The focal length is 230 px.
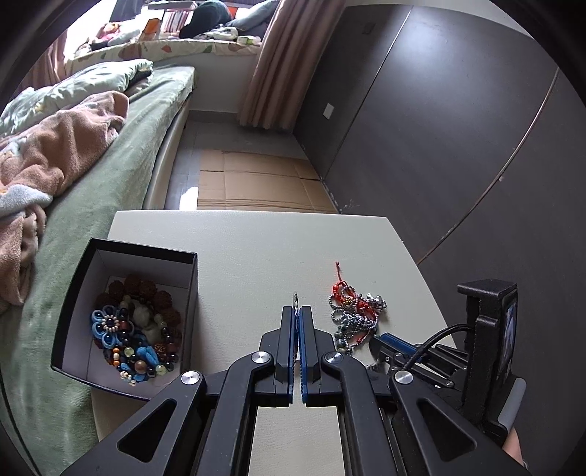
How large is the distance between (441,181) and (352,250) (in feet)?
1.73

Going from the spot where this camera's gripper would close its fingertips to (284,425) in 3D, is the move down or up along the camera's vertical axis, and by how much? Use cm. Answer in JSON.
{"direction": "down", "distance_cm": 11.0}

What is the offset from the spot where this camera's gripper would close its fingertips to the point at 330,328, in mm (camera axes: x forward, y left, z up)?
(97, -39, -43)

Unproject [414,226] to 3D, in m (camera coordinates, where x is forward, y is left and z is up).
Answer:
(0.701, -0.416, 0.098)

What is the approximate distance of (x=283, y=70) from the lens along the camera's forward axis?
1.07 m

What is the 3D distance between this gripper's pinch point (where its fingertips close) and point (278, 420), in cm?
10.9

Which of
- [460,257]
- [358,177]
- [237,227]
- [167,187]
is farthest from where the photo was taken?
[358,177]

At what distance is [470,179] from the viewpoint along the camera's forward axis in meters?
0.48

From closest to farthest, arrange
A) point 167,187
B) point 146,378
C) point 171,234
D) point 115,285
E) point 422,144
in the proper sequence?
point 146,378
point 115,285
point 171,234
point 422,144
point 167,187

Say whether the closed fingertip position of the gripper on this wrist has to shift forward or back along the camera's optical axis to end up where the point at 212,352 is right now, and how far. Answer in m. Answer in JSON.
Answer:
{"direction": "forward", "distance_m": 0.044}

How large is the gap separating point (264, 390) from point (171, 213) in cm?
25.1

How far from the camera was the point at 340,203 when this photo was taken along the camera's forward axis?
1111 millimetres

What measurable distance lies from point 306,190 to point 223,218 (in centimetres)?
94.0

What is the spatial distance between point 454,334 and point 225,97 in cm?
184.0

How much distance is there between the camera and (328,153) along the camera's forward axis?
1176 millimetres

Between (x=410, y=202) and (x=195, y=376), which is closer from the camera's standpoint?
(x=195, y=376)

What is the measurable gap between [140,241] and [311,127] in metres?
1.43

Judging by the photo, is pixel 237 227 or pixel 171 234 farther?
pixel 237 227

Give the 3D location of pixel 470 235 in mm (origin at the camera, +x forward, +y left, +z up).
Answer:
(505, -507, 54)

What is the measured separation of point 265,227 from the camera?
0.28m

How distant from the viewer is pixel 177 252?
6.20 inches

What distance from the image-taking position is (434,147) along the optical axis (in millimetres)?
583

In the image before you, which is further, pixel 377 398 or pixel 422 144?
pixel 422 144

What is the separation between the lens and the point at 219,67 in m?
1.05

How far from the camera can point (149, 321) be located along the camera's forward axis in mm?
157

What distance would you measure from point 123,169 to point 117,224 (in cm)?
14.3

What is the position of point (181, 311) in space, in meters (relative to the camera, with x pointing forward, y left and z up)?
(0.176, 0.099, -0.050)
